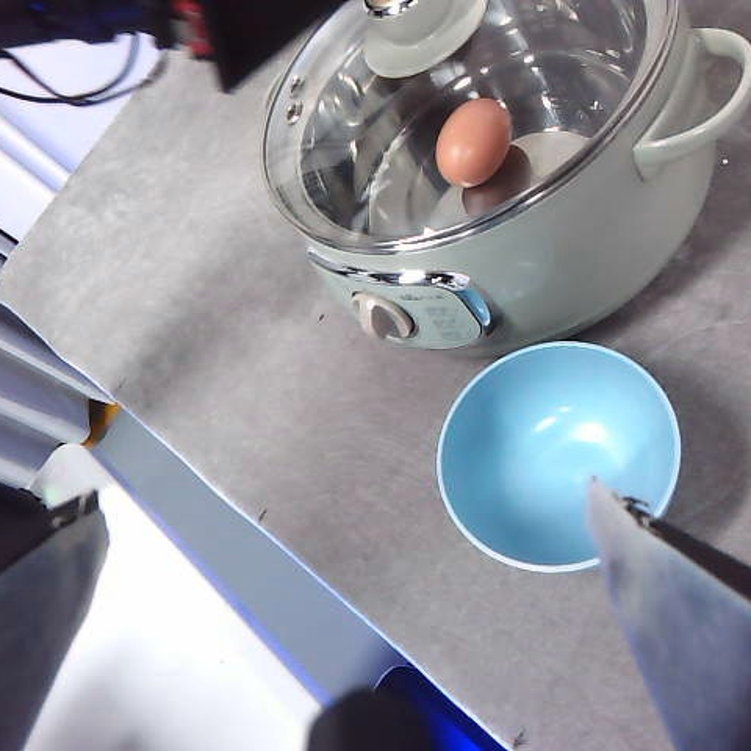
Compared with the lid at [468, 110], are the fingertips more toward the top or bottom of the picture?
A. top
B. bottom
B

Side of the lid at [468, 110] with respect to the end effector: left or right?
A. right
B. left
A

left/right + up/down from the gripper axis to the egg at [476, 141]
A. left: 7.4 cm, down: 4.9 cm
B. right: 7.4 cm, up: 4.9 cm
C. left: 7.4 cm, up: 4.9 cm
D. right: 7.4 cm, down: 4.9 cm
B

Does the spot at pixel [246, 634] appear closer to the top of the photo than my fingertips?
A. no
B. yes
A

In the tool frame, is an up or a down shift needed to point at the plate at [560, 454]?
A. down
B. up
A

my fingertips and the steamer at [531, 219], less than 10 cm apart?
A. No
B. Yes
A

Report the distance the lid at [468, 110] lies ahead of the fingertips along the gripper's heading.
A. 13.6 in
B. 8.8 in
A

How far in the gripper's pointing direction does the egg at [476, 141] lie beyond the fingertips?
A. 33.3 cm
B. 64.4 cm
A

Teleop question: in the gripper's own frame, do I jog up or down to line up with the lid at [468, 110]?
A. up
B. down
A

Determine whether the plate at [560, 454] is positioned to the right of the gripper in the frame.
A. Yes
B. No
A

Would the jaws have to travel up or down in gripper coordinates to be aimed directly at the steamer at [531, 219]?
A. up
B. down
A

